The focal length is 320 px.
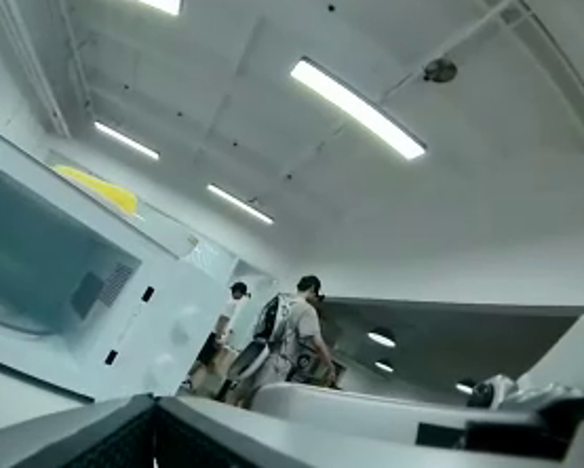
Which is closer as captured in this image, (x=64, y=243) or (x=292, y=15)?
(x=64, y=243)

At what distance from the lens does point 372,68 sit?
3131 mm

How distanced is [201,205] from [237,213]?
726 mm

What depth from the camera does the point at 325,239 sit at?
5764mm

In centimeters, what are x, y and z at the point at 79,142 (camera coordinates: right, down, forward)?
(-372.8, -176.3, 474.1)

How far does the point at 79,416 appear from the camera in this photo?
0.232 ft

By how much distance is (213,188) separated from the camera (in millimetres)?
5824

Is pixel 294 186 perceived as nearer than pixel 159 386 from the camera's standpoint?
No

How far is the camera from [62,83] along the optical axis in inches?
144.54

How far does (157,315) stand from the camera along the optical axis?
1.274 ft

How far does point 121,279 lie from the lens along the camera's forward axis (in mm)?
390

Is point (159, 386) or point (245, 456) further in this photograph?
point (159, 386)

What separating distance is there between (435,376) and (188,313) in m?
6.28

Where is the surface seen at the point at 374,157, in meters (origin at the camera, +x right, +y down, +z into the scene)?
(1.044, -0.937, 4.159)

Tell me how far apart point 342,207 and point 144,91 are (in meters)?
3.64

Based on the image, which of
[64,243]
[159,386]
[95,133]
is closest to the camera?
[159,386]

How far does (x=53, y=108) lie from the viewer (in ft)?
12.57

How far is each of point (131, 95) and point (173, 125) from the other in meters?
0.85

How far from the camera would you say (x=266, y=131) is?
4.45m

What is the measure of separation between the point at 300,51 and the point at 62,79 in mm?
3501

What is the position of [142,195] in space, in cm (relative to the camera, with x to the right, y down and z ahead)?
(-263.5, -73.2, 526.5)

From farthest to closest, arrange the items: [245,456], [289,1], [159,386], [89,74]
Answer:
1. [89,74]
2. [289,1]
3. [159,386]
4. [245,456]

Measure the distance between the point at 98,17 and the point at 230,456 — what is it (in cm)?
459.6
